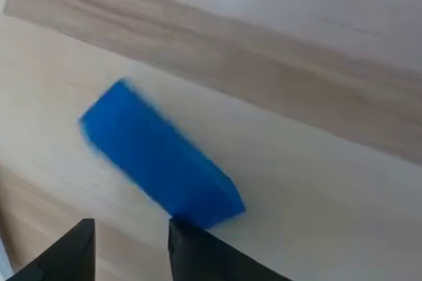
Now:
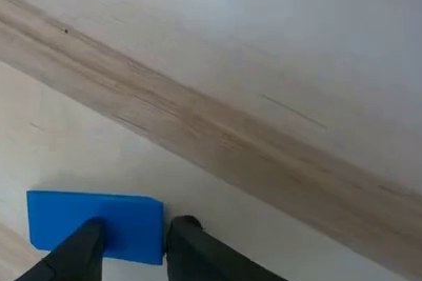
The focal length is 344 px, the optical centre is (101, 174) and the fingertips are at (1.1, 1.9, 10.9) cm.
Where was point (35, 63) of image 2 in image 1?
[67, 20]
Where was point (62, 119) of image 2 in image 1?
[99, 73]
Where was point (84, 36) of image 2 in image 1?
out of view
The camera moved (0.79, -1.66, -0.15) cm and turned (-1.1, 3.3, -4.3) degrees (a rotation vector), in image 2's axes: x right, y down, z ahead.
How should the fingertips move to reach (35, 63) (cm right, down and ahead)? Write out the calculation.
Match in image 1: (67, 20)
Lens distortion: small
Corrected for the turn = (67, 20) rotated by (1.1, -3.3, 4.3) degrees = (59, 8)
Disparity in y = 8 - 63 = -55 px
Pixels from centre = 8 - 174 = -166 px
Depth = (focal length * move down - pixels from centre * move ahead) / disparity = (344 * (-1.66) - (-166) * (-0.15)) / (-55) = (-571.04 - 24.9) / (-55) = -595.94 / (-55) = 10.8 cm
Right of the camera = (x - centre x) * depth / focal length = (35 - 101) * 10.8 / 344 = -2.1 cm
Down from the camera = (y - centre y) * depth / focal length = (63 - 174) * 10.8 / 344 = -3.5 cm
Offset = (right, down, depth) - fingertips = (-2.1, -3.5, 10.8) - (1.1, 1.9, 10.9) = (-3.2, -5.4, -0.1) cm
Between the fingers? no
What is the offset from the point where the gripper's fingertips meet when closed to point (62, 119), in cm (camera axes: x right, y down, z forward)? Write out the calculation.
Match in image 1: (99, 73)
Lens distortion: small
Corrected for the turn = (99, 73) rotated by (1.1, -3.3, 4.3) degrees = (87, 65)
Disparity in y = 65 - 119 = -54 px
Pixels from centre = 65 - 174 = -109 px
Depth = (focal length * move down - pixels from centre * move ahead) / disparity = (344 * (-1.66) - (-109) * (-0.15)) / (-54) = (-571.04 - 16.35) / (-54) = -587.39 / (-54) = 10.9 cm
Right of the camera = (x - centre x) * depth / focal length = (62 - 101) * 10.9 / 344 = -1.2 cm
Down from the camera = (y - centre y) * depth / focal length = (119 - 174) * 10.9 / 344 = -1.7 cm
Offset = (right, down, depth) - fingertips = (-1.2, -1.7, 10.9) - (1.1, 1.9, 10.9) = (-2.3, -3.6, 0.0) cm
Between the fingers? no
